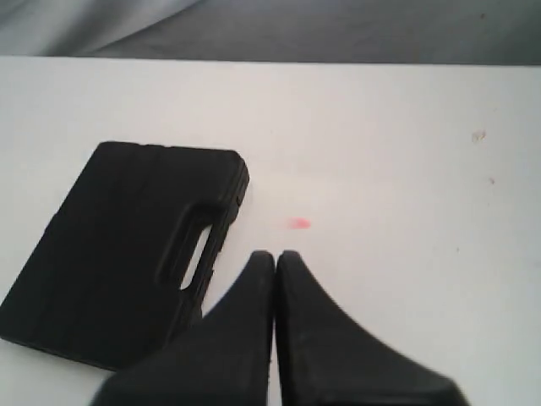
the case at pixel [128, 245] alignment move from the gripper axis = left by 16.1cm, then down by 15.9cm
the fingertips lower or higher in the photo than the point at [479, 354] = higher
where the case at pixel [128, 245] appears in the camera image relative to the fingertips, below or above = above
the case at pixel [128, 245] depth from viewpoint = 48.3cm
